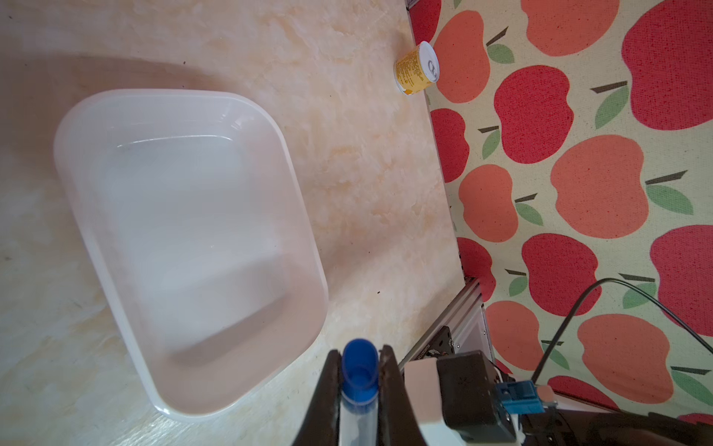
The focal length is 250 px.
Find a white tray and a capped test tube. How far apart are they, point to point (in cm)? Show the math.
White tray: pixel (173, 95), depth ≈ 19.8 cm
Capped test tube: pixel (357, 419), depth ≈ 8.4 cm
Difference in the image plane ≈ 21.1 cm
Depth difference = 19.8 - 8.4 = 11.4 cm
Distance = √(difference in the image plane² + depth difference²) = √(21.1² + 11.4²) = 24.0 cm
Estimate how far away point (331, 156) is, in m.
0.388
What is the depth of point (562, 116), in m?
0.501
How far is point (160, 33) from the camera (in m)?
0.252
